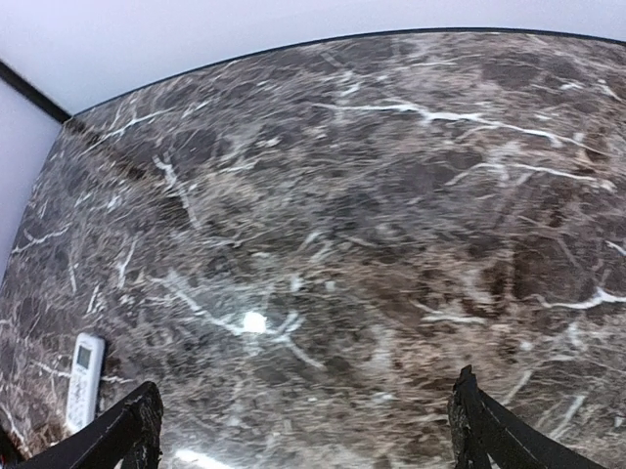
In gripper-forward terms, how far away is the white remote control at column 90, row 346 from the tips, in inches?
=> 7.1
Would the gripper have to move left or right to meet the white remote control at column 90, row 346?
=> left
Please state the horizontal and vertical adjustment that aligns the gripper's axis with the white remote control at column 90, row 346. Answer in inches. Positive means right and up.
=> -10.2, -7.0
